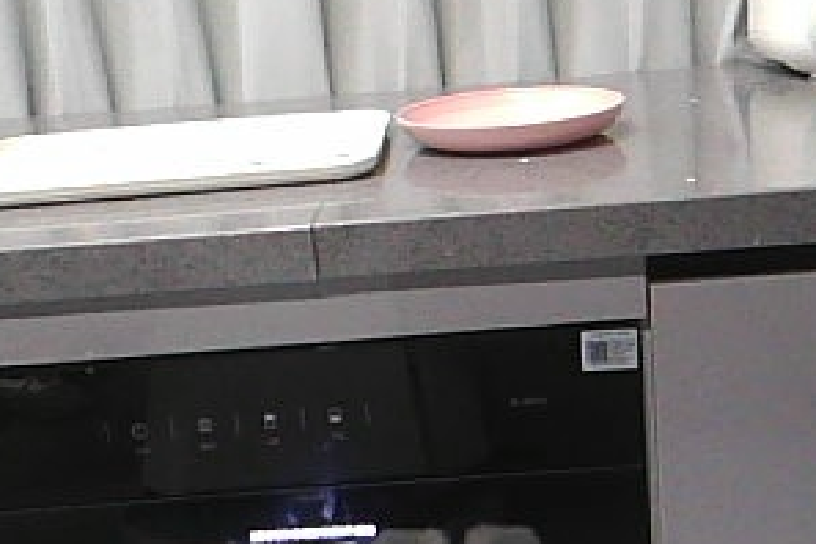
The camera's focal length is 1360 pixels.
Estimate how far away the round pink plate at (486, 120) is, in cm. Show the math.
Physical size ≈ 17.9 cm
Edge pixels: (402, 126), (616, 113)
Apparent size = sqrt((616 - 402)^2 + (126 - 113)^2) = 214 px
Depth = focal length * physical size / apparent size = 1360 * 17.9 / 214 = 113.8 cm
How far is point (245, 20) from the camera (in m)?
1.536
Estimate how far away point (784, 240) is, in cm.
93.1
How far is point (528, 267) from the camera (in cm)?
95.3
